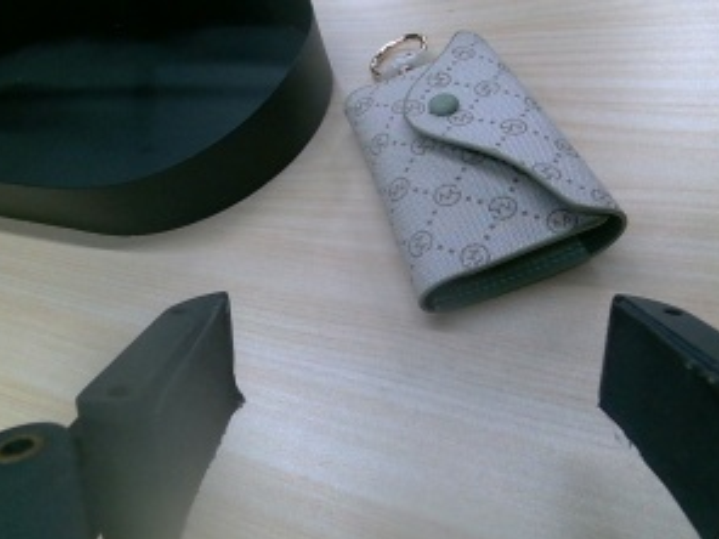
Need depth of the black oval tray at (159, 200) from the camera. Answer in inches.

Maybe 8.1 in.

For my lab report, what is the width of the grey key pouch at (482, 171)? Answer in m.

About 0.060 m across.

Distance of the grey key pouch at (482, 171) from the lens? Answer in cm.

It's 16.8 cm away.

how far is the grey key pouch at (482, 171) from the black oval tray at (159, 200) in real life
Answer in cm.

About 12.4 cm apart.

